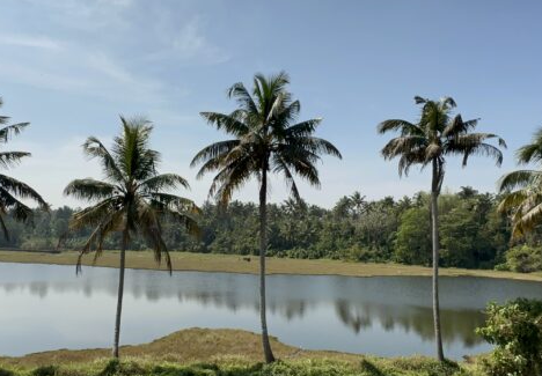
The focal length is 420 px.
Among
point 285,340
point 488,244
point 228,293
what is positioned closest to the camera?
point 285,340

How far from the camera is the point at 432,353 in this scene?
23449 mm

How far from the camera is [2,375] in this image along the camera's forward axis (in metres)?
12.1

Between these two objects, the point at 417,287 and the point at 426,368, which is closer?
the point at 426,368

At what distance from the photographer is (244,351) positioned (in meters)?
23.0

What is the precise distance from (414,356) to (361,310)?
1744 centimetres

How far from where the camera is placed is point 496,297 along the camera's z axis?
4363 centimetres

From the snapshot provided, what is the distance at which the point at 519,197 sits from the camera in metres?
18.8

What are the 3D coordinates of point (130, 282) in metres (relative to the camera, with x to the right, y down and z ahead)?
(-17.69, 11.90, 51.19)

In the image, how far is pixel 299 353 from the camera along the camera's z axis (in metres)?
22.1

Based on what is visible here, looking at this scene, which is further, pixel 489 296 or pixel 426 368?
pixel 489 296

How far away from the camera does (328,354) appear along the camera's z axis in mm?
21588

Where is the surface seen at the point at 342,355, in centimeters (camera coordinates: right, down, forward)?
(352, 844, 2120)

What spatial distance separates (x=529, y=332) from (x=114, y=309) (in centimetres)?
3108

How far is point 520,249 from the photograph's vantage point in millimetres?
73885

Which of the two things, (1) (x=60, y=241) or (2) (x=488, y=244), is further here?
(2) (x=488, y=244)

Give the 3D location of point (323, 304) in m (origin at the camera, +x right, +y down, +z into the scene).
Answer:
(4.67, 10.64, 38.47)

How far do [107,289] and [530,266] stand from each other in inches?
2573

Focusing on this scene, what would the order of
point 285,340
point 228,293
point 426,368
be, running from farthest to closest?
point 228,293, point 285,340, point 426,368

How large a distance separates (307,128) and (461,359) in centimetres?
1476

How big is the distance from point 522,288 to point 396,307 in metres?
23.4

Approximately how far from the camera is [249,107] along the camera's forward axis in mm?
17178

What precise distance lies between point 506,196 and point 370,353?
10.5 m
